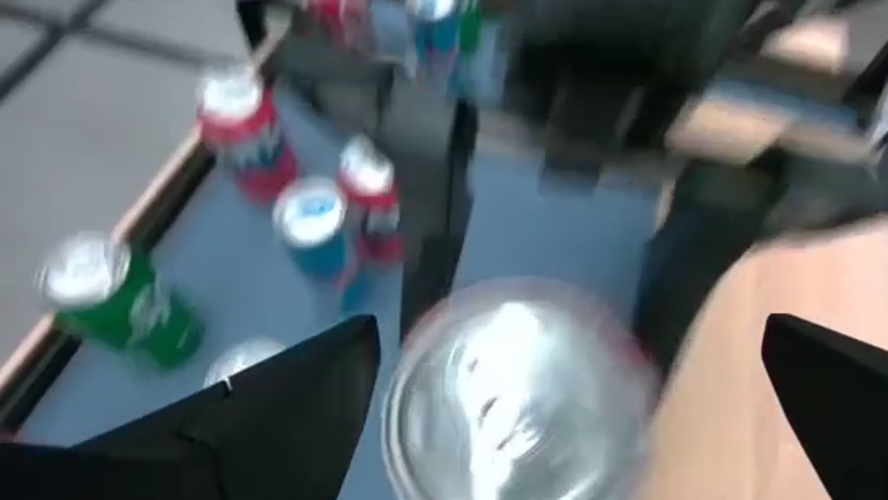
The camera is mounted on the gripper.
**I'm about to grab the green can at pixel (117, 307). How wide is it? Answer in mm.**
68 mm

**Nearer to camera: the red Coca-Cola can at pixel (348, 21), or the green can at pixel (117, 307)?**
the green can

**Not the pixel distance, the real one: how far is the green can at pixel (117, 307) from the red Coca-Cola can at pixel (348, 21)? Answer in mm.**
368 mm

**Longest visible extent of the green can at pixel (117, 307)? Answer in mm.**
130 mm

